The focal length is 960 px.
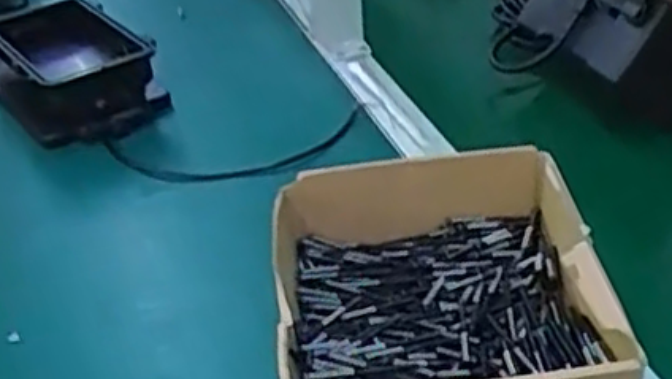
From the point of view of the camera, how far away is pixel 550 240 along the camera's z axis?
2.122 feet

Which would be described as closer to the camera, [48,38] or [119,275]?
[119,275]

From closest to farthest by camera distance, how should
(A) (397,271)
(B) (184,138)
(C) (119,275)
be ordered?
1. (A) (397,271)
2. (C) (119,275)
3. (B) (184,138)

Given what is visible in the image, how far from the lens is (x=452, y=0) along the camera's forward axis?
1242 mm

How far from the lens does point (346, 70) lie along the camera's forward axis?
932mm

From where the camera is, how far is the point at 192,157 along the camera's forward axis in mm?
835

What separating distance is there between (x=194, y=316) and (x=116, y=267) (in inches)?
4.03

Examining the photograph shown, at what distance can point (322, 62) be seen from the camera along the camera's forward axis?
38.24 inches

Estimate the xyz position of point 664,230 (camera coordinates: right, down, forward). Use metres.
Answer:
(0.312, 0.039, 0.896)

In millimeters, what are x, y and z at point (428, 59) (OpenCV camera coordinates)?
(121, -167, 1259)

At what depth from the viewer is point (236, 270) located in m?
0.684

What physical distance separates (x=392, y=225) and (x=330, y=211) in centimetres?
4.5

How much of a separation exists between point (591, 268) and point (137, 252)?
35.1 cm

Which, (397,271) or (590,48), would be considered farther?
(590,48)

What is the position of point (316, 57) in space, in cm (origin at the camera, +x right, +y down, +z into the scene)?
(-1.9, -13.1, 98.2)

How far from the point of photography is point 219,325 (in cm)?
64.0

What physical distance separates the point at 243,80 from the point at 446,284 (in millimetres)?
511

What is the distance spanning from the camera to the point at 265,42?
1066mm

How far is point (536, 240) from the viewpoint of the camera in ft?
2.102

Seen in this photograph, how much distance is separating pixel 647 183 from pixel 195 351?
441 millimetres

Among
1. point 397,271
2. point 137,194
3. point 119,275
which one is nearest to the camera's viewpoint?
point 397,271

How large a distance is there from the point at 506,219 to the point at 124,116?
1.274 feet
